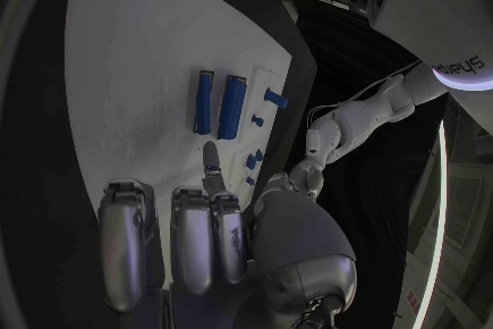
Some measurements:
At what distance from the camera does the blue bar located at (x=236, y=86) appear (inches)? 6.6in
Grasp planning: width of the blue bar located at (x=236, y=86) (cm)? 2.7cm
